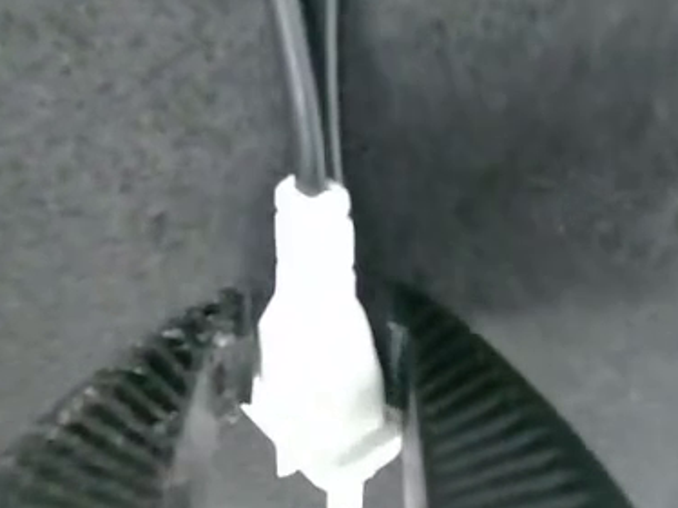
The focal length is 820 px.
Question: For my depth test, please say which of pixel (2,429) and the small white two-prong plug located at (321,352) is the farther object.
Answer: pixel (2,429)

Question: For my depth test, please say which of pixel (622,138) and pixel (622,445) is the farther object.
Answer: pixel (622,445)

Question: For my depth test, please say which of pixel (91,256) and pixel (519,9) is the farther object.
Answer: pixel (91,256)

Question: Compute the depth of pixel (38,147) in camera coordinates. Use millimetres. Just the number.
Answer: 107

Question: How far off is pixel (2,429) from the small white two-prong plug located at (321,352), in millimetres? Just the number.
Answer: 69

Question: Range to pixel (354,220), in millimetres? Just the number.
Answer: 117

